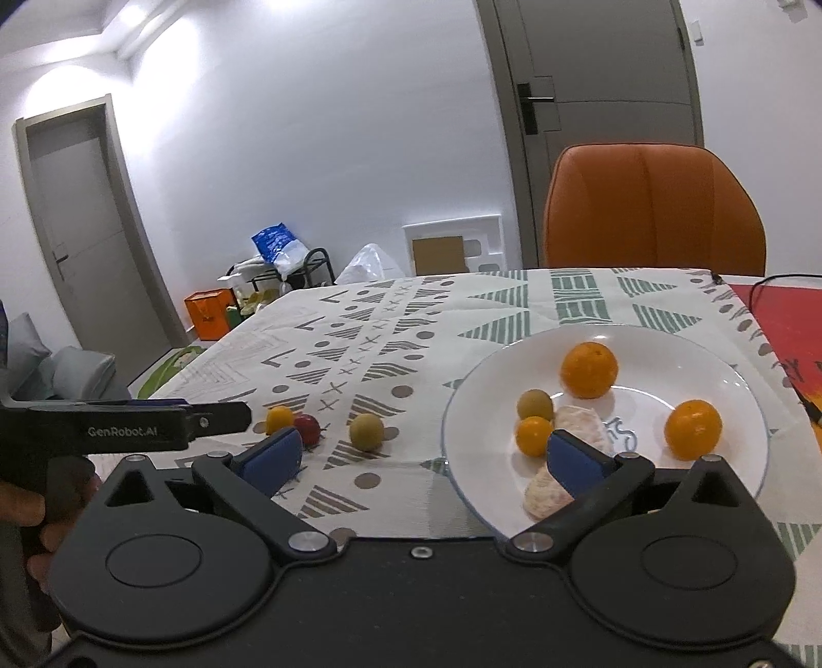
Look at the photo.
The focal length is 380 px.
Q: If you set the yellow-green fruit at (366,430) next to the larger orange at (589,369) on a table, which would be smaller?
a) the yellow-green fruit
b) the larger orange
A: a) the yellow-green fruit
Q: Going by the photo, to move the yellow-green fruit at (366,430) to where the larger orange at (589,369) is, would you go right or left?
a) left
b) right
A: b) right
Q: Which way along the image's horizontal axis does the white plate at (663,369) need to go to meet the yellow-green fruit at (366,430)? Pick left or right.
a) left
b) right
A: a) left
